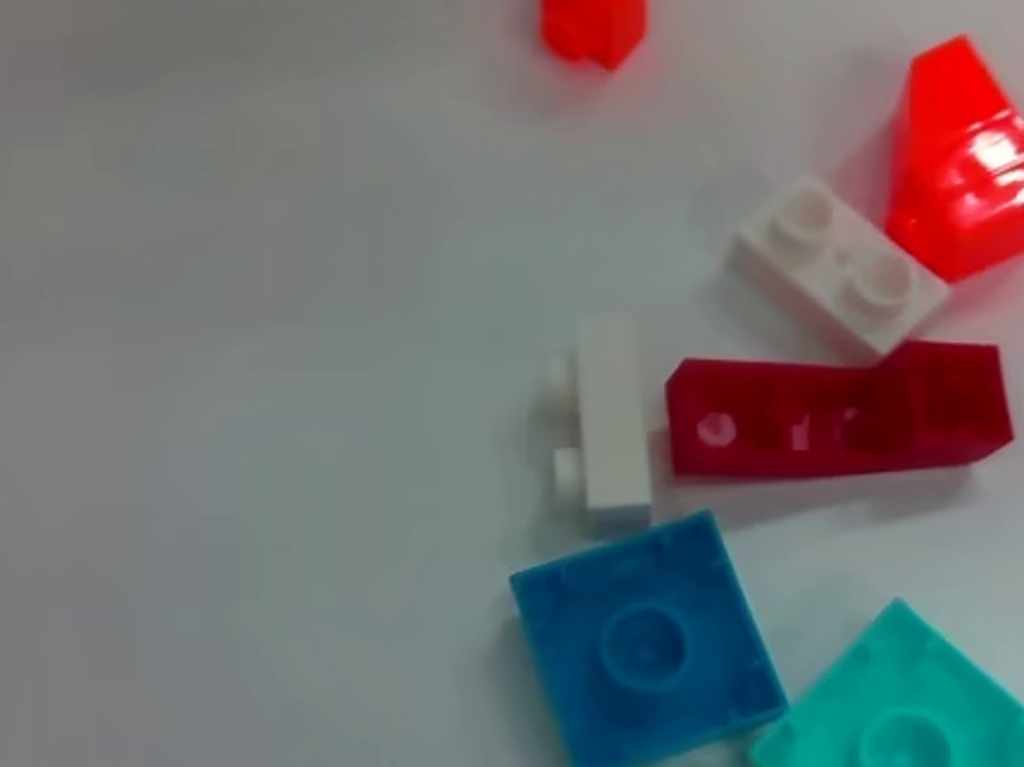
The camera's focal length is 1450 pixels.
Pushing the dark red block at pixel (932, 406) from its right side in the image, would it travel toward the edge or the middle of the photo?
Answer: the middle
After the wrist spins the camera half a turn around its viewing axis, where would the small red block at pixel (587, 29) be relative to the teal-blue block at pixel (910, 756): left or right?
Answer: right
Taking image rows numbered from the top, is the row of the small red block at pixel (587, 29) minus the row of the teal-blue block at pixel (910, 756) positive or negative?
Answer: negative
